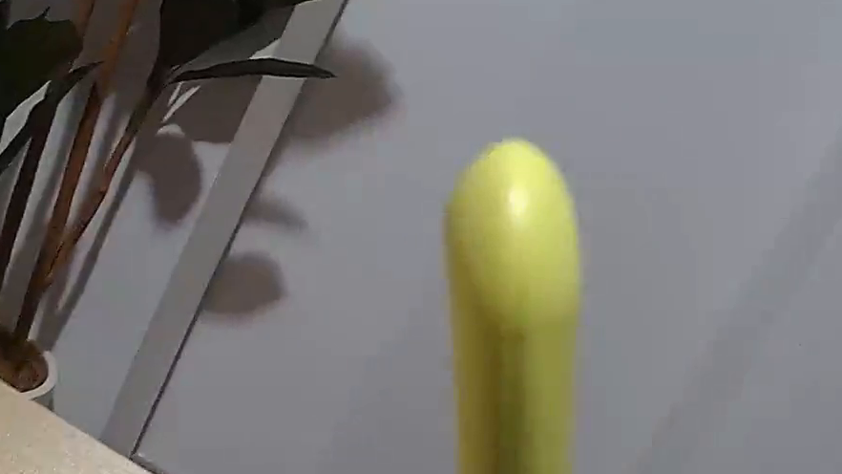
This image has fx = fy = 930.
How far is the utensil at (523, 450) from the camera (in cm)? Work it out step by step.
Physical span ≈ 1.0 cm
Edges: (456, 453), (572, 448)
Span in the image = √((572 − 456)² + (453 − 448)²) = 116 px
Depth = focal length × physical span / span in the image = 930 × 1.0 / 116 = 8.0 cm
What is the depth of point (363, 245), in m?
1.54
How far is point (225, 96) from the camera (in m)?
1.32
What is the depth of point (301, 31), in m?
1.38
